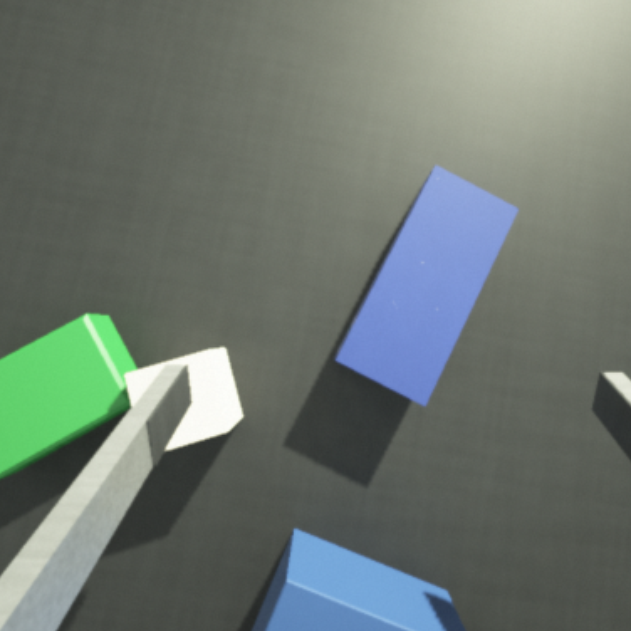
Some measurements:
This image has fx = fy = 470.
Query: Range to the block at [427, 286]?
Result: 0.15 metres
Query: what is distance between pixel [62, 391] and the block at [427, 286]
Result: 0.12 metres
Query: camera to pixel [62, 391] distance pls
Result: 0.16 metres
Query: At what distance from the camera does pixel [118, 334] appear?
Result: 0.18 metres
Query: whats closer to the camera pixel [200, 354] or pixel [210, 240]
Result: Pixel [200, 354]
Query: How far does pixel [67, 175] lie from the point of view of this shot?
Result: 0.18 metres
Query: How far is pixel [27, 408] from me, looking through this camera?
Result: 0.16 metres
